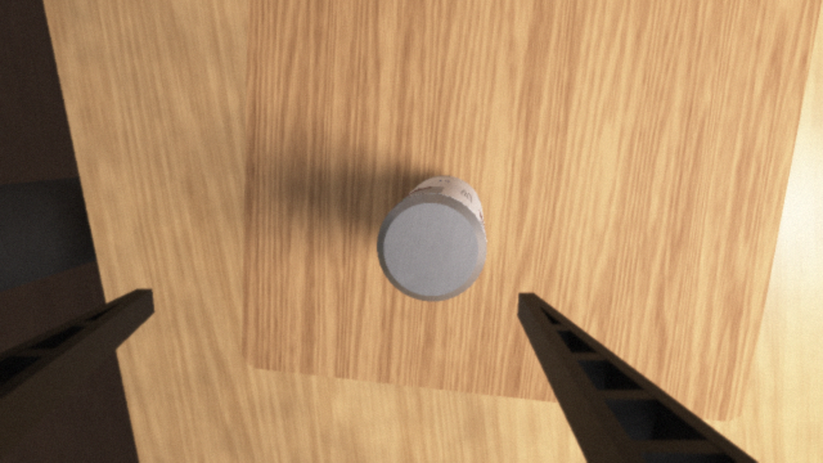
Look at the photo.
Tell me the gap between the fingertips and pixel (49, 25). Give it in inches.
approx 15.2 inches
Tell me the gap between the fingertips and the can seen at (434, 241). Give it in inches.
approx 4.5 inches
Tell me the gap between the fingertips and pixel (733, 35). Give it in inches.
approx 13.2 inches
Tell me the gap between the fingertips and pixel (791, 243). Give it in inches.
approx 13.9 inches
